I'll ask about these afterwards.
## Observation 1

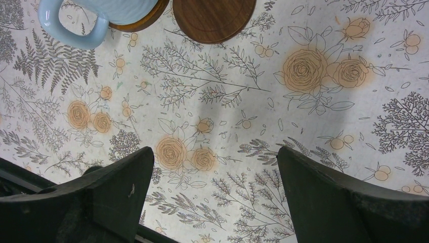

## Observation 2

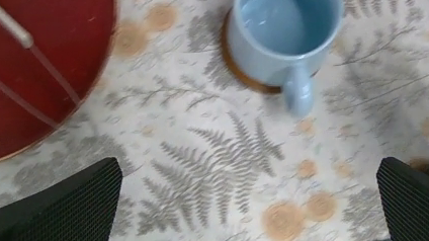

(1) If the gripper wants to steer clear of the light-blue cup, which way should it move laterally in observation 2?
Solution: Left
